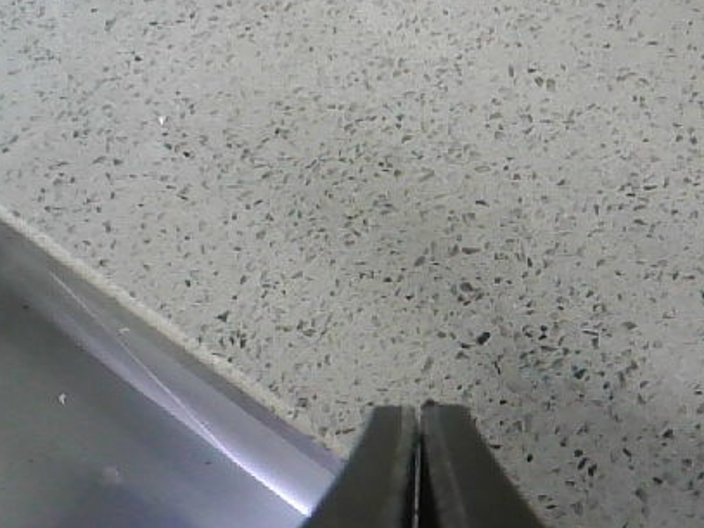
- Does the spot at pixel (135, 494) or the spot at pixel (288, 338) sit farther from the camera? Tell me briefly.
- It's the spot at pixel (135, 494).
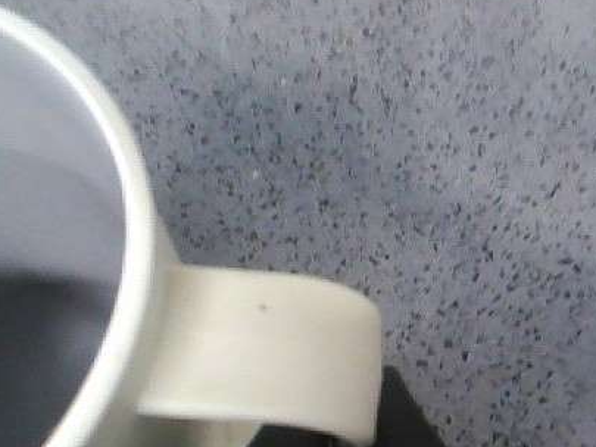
- Does the spot at pixel (412, 437) or the spot at pixel (477, 131) sit farther from the camera? Tell me briefly.
- It's the spot at pixel (477, 131).
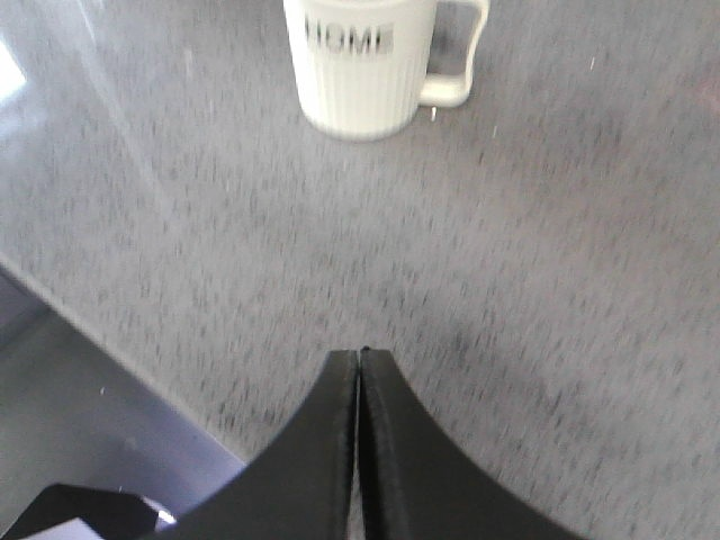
- Does the spot at pixel (558, 432) or the spot at pixel (286, 507) sit farther from the camera? Tell me briefly.
- It's the spot at pixel (558, 432).
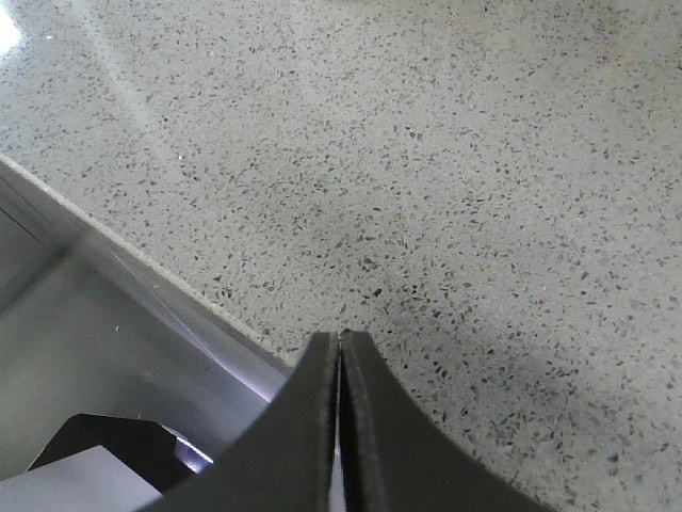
- Does the spot at pixel (131, 56) or the spot at pixel (395, 421) sit farther from the camera? Tell me briefly.
- It's the spot at pixel (131, 56).
